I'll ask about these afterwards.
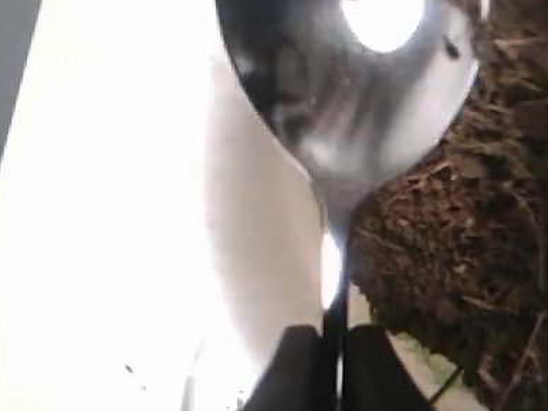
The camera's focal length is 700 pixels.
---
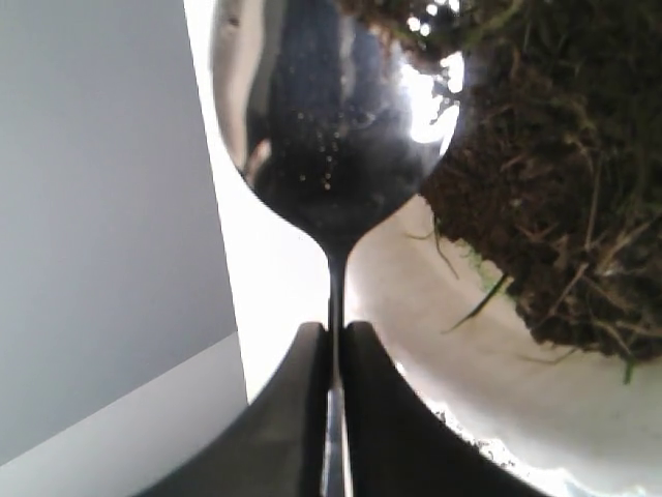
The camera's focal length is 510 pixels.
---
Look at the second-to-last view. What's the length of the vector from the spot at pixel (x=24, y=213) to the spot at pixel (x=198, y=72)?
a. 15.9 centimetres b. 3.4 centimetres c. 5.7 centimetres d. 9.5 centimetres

a

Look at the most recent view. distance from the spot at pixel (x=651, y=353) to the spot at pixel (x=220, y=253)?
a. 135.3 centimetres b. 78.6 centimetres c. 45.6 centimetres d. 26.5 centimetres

b

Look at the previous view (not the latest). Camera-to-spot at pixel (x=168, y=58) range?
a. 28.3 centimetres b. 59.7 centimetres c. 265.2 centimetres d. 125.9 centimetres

a

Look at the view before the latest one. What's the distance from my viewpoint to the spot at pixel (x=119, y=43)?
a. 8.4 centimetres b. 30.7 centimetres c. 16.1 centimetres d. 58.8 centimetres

b

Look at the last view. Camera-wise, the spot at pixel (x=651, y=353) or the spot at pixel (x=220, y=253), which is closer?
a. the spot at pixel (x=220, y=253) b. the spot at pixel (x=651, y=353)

b

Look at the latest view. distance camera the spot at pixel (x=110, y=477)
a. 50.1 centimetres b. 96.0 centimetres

b

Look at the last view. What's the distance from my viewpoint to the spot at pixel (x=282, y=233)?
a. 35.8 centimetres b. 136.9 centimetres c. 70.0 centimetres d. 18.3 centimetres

a

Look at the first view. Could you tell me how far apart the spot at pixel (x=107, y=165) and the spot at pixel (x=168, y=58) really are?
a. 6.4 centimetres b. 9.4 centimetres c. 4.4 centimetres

a

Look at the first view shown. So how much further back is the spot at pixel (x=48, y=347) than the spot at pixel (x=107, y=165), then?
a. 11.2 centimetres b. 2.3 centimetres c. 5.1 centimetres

c

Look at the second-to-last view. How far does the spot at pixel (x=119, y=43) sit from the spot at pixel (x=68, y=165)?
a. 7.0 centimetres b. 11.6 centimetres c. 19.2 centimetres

a

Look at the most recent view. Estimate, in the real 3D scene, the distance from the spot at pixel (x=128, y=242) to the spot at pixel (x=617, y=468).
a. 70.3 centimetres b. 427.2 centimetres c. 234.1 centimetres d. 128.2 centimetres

a

